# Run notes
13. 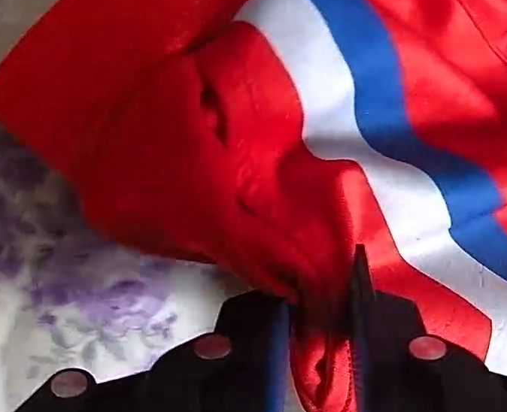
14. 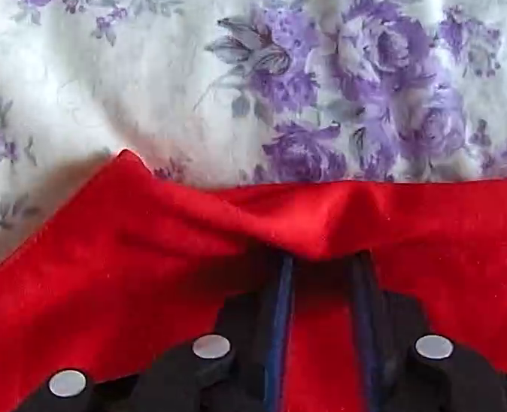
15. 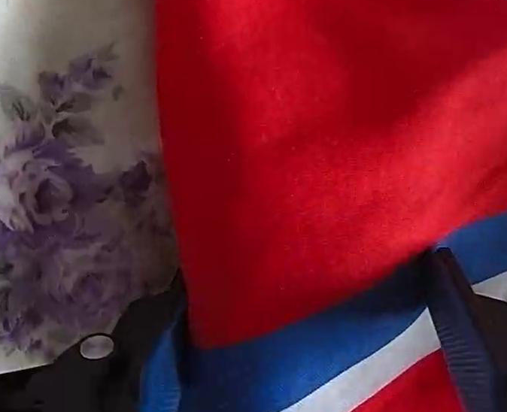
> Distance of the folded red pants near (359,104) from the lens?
approx. 97 mm
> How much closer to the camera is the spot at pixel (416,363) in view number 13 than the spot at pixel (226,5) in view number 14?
38 mm
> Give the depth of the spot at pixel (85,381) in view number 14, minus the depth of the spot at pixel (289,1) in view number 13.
-29 mm
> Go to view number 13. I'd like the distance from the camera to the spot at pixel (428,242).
approx. 131 mm
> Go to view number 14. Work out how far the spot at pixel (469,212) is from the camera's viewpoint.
approx. 111 mm
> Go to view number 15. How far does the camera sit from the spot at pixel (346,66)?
approx. 99 mm
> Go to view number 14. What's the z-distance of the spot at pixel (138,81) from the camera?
approx. 113 mm
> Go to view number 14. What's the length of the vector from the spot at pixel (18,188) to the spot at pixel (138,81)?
approx. 43 mm
